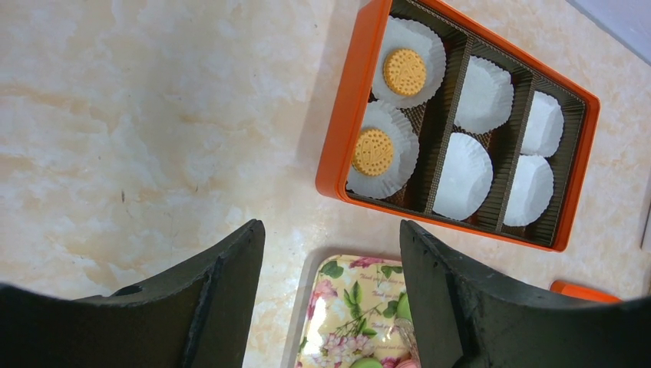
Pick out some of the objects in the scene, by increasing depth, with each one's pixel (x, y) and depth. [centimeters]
orange plastic object: [354, 90]; 29.8 cm
white paper cupcake liner: [381, 115]; 33.0 cm
round cookie: [373, 155]; 33.5 cm
orange box: [462, 37]; 33.6 cm
round cookie: [404, 71]; 34.2 cm
white paper cupcake liner: [414, 35]; 34.4 cm
floral tray: [352, 306]; 35.4 cm
white paper cupcake liner: [487, 95]; 39.3 cm
white paper cupcake liner: [465, 182]; 39.6 cm
white paper cupcake liner: [532, 190]; 44.0 cm
white paper cupcake liner: [544, 128]; 44.5 cm

